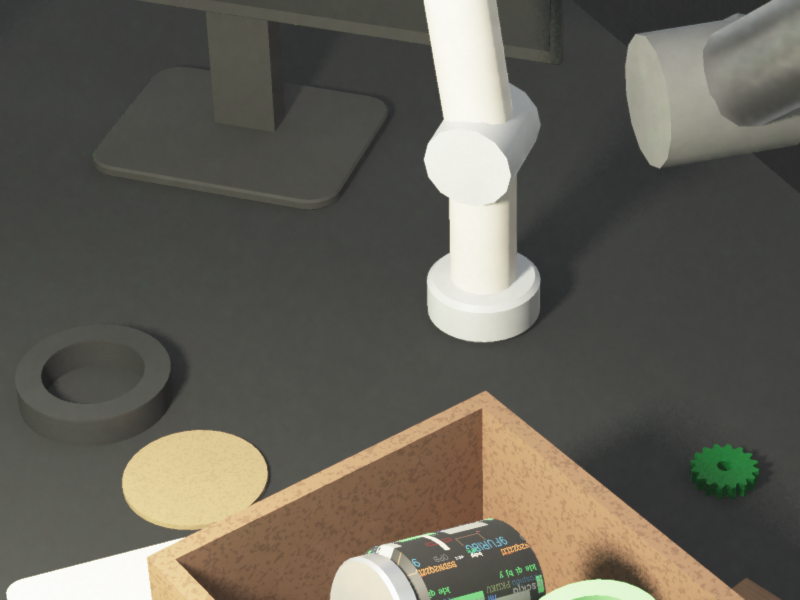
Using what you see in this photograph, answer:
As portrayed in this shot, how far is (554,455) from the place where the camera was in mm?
1514

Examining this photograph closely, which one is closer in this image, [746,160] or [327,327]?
[327,327]

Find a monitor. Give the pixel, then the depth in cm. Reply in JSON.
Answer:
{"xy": [272, 118], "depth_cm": 202.5}

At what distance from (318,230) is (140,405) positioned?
27.8cm

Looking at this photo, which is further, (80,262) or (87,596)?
(80,262)

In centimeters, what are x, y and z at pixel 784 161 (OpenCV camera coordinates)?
(45.3, -16.3, 281.8)

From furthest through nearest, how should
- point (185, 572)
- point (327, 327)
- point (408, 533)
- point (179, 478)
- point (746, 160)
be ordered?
point (746, 160) > point (327, 327) > point (179, 478) > point (408, 533) > point (185, 572)

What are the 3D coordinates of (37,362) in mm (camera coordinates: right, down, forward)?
(-267, 46, 1762)

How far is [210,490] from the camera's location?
1673 mm

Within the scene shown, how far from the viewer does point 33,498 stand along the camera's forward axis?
5.502ft

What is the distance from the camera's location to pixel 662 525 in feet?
5.38

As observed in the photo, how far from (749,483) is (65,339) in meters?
0.52

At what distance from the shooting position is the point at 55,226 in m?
1.95

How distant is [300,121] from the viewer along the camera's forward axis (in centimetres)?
204.5

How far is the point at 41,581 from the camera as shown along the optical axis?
5.272 feet

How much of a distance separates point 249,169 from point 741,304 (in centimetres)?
43.0

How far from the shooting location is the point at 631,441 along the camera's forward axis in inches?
67.34

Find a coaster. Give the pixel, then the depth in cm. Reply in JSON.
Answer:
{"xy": [194, 479], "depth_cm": 168.3}

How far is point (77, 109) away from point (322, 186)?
0.26 meters
